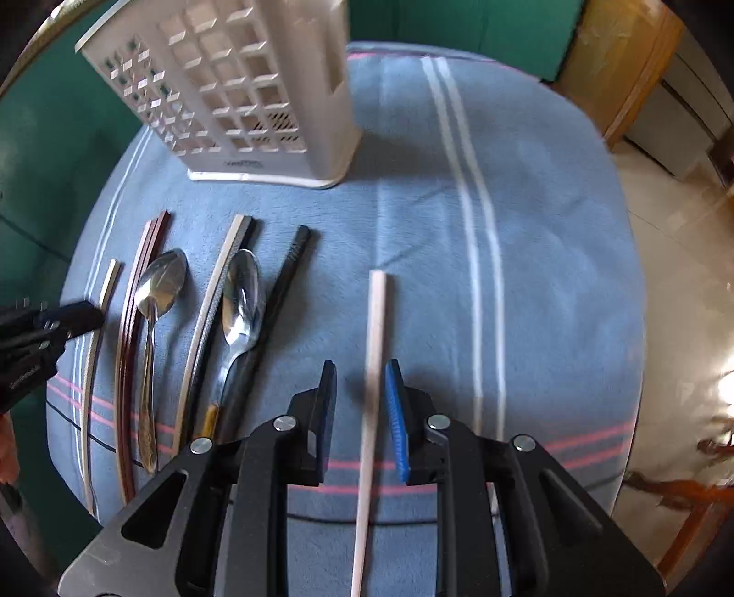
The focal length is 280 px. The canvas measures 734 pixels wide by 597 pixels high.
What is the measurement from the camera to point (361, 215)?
16.0 cm

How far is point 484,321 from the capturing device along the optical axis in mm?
139

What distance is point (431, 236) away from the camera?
15.3 centimetres

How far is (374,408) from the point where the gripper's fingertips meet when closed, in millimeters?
18

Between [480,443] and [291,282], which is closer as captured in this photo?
[480,443]

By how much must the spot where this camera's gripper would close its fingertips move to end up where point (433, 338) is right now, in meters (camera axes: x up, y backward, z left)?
(0.016, -0.010, -0.034)

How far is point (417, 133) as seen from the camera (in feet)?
0.567

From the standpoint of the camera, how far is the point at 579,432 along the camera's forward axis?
11.6cm

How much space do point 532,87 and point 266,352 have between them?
315 mm

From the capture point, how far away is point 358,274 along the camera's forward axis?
0.151m

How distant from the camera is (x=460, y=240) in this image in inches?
5.93

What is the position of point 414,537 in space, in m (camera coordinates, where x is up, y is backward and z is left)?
(-0.127, -0.108, -0.027)

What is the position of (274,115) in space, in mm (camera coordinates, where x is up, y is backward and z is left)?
(90, -113, 45)

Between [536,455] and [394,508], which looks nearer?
[536,455]

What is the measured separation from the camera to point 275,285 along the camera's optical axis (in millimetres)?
150

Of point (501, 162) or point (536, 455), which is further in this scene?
point (501, 162)

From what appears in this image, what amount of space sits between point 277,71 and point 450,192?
0.390 feet

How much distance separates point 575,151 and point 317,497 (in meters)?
0.305

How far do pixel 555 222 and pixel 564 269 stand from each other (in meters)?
0.033

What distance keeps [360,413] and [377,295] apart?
0.061 meters

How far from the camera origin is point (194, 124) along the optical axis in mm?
119

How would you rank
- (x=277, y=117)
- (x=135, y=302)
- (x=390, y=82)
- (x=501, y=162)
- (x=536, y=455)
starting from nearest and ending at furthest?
(x=536, y=455) → (x=277, y=117) → (x=135, y=302) → (x=501, y=162) → (x=390, y=82)

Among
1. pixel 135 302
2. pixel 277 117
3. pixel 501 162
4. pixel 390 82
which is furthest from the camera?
pixel 390 82

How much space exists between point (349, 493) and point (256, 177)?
0.199 m

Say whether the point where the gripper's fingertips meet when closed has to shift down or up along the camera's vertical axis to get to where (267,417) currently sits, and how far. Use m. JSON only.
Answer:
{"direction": "down", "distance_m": 0.026}

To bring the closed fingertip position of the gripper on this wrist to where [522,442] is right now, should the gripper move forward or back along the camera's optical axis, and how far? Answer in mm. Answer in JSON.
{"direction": "back", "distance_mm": 64}

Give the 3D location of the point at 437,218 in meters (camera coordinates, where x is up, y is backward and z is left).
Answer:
(0.046, -0.155, -0.042)
